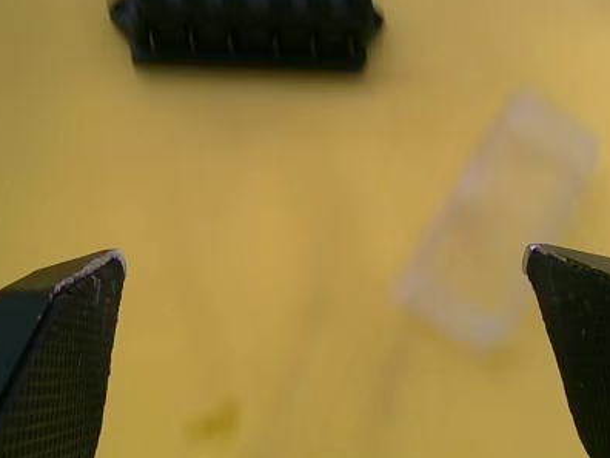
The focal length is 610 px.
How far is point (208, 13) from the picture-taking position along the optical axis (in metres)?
0.213

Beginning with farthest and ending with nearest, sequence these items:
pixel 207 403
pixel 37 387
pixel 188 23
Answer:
pixel 188 23 > pixel 207 403 > pixel 37 387

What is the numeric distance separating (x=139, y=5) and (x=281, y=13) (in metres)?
0.051

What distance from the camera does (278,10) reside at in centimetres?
21.8

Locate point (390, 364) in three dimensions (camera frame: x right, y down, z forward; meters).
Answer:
(0.026, 0.041, 0.186)

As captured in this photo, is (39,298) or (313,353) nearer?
(39,298)

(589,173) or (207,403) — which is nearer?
(207,403)

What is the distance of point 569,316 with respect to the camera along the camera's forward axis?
94 mm

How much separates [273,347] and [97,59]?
129 millimetres

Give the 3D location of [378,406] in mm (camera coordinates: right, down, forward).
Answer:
(22, 52, 180)

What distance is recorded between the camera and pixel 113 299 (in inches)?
3.89

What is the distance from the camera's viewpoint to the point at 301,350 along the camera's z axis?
0.185 meters

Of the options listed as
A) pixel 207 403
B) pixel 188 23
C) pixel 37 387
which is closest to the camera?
pixel 37 387

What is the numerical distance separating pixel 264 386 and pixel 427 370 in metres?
0.050

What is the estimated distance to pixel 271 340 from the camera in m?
0.186

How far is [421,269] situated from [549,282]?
0.328 feet

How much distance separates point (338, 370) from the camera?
0.184 m

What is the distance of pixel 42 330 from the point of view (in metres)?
0.067

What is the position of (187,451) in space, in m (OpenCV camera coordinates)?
(-0.033, 0.061, 0.166)

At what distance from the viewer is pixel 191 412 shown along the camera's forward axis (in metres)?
0.171

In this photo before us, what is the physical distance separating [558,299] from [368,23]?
0.157 meters

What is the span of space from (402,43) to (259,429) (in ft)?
0.532
